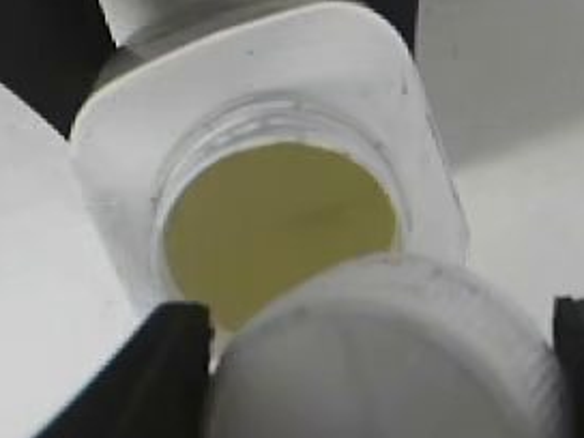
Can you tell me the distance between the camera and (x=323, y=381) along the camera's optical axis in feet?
0.343

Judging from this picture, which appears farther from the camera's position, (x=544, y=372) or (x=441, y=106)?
(x=441, y=106)

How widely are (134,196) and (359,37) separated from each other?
4.3 cm

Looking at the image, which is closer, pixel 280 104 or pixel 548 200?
pixel 280 104

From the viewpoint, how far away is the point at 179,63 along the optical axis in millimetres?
167

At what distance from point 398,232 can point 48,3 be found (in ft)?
0.250

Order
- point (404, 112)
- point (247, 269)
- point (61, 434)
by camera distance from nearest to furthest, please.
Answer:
point (61, 434) < point (247, 269) < point (404, 112)

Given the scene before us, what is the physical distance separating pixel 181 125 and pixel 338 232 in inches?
1.40

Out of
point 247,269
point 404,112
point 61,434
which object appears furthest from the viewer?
point 404,112

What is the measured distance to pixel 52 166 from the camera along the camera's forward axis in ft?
0.891

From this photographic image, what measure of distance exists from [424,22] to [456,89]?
19 mm

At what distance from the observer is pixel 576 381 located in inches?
4.12

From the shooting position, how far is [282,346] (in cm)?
10.5

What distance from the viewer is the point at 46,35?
184 millimetres

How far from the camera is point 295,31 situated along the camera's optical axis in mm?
167

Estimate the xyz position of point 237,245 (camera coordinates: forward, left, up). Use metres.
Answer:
(0.146, 0.007, -0.004)

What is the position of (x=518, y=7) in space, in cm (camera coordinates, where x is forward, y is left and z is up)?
(25.9, -5.7, 5.3)

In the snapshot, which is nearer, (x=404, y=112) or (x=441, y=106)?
(x=404, y=112)

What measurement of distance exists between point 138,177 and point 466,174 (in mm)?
126

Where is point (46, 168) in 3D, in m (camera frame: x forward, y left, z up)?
(0.272, 0.061, 0.013)

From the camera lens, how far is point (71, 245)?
0.910 feet

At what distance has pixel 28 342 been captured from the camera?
11.22 inches
